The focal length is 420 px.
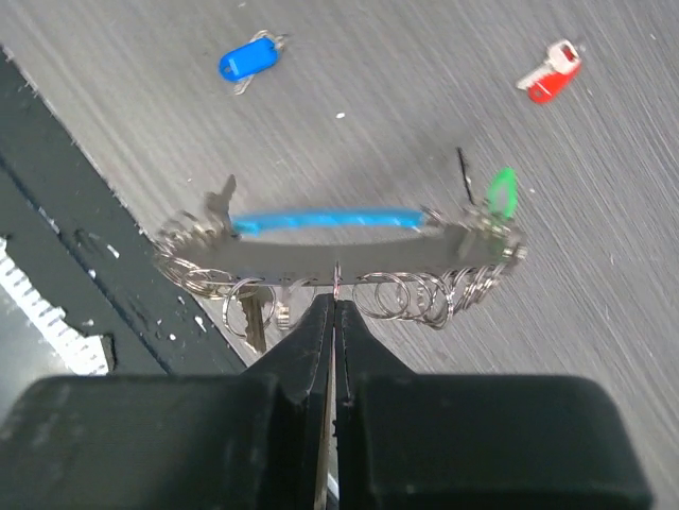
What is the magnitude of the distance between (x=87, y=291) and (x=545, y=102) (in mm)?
413

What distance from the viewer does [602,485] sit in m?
0.029

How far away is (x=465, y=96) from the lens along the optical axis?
335 millimetres

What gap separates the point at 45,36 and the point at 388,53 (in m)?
0.269

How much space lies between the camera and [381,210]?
0.347m

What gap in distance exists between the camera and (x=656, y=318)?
0.366 meters

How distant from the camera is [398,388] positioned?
0.110ft

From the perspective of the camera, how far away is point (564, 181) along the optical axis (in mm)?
346

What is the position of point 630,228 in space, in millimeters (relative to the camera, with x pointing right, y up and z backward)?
(249, 22, -354)

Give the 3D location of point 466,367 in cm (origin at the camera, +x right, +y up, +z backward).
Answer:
(11.2, -10.0, -37.0)

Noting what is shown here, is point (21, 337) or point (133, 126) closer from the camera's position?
point (133, 126)

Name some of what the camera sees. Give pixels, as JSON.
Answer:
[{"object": "lowest silver keys", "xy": [249, 313]}, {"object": "keyring", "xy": [340, 258]}]

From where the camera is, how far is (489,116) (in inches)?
13.28

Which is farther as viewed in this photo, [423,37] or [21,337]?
[21,337]

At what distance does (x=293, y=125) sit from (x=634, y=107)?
28.1cm

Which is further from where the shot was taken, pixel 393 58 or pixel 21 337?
pixel 21 337

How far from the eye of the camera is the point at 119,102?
1.081 feet

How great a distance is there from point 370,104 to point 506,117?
0.367 feet
